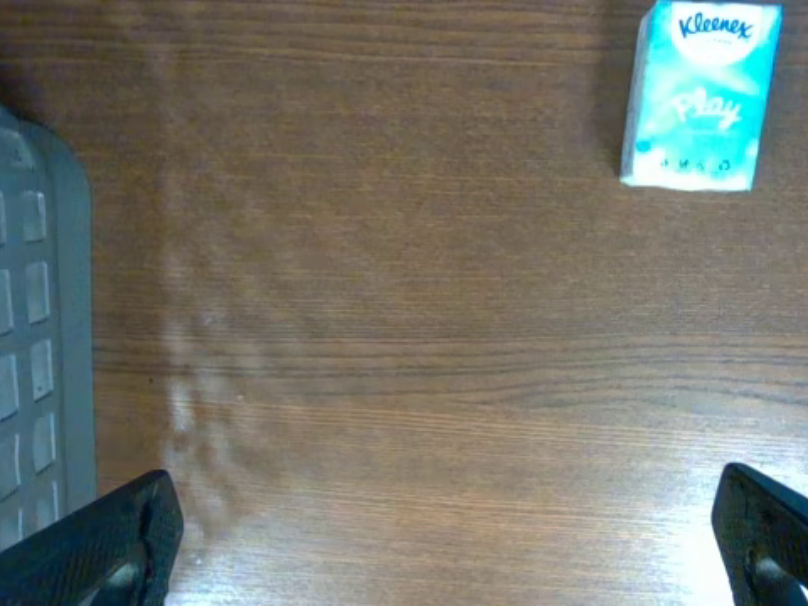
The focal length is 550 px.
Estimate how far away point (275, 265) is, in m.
0.288
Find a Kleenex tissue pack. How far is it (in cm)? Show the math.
Location: (709, 41)
Endpoints: (631, 85), (765, 103)
Apparent span = sqrt((765 - 631)^2 + (103 - 85)^2) = 135 px
Physical span: about 5.5 cm
Depth = focal length * physical span / apparent span = 550 * 5.5 / 135 = 22.4 cm
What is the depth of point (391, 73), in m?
0.266
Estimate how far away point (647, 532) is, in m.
0.298
